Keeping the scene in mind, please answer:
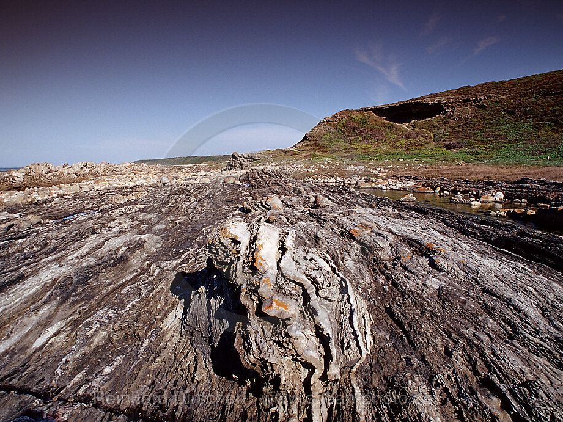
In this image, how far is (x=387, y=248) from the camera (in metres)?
5.37

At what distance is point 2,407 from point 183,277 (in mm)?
2921

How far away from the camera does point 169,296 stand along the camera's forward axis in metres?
4.56

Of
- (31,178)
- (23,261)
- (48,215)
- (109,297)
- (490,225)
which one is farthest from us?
(31,178)

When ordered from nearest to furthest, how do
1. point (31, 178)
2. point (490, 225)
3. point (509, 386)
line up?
point (509, 386), point (490, 225), point (31, 178)

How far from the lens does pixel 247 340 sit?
9.82ft

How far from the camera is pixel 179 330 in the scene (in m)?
3.79

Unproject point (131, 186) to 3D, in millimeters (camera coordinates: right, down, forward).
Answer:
(-11705, -1882, 17028)

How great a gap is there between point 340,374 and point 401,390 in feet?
2.24

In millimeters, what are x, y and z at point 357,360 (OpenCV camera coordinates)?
(965, 1954, 3144)

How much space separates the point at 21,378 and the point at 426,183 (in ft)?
70.2

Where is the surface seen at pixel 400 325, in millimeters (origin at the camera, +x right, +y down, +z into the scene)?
(1793, 1763, 3741)

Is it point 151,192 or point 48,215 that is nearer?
point 48,215

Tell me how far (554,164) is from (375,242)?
25.0 m

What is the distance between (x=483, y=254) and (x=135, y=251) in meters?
8.52

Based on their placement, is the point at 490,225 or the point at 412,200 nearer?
the point at 490,225

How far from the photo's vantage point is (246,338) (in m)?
3.02

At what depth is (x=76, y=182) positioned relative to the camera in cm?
1783

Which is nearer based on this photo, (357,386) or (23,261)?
(357,386)

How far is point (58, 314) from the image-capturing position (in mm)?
4180

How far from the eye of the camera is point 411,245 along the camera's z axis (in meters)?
5.61

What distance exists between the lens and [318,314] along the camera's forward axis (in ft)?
10.7

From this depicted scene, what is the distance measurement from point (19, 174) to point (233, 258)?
25604 mm
